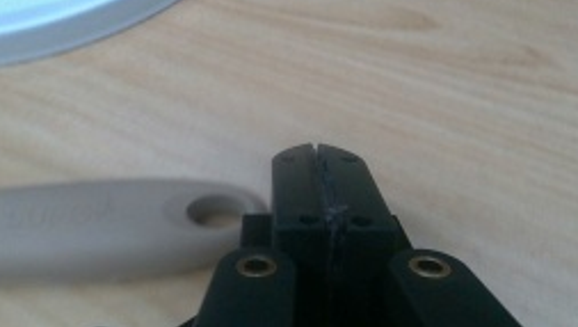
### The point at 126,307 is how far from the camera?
116 mm

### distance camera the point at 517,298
119 mm

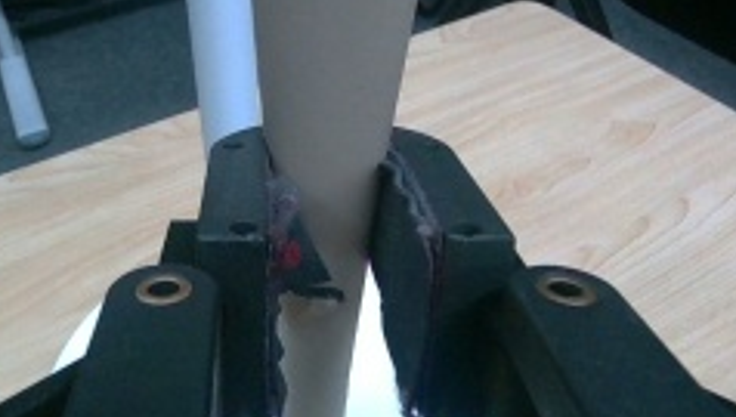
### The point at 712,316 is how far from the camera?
397 mm

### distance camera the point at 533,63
567 mm

